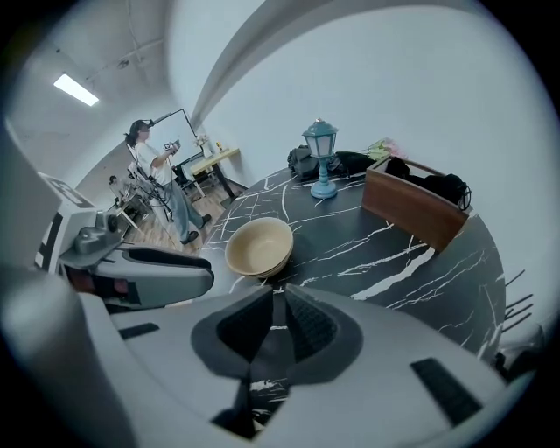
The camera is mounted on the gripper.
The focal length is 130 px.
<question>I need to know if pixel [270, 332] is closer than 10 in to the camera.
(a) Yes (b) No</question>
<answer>(a)</answer>
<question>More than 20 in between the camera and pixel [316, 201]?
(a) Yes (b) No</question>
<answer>(b)</answer>
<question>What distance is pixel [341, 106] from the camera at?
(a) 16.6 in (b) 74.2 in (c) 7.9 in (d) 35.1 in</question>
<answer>(a)</answer>
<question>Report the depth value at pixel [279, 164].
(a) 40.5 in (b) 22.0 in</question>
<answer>(a)</answer>
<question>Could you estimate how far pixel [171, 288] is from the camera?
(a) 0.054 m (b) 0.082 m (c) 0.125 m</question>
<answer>(b)</answer>
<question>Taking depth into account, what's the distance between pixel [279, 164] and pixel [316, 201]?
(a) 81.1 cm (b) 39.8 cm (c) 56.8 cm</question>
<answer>(a)</answer>
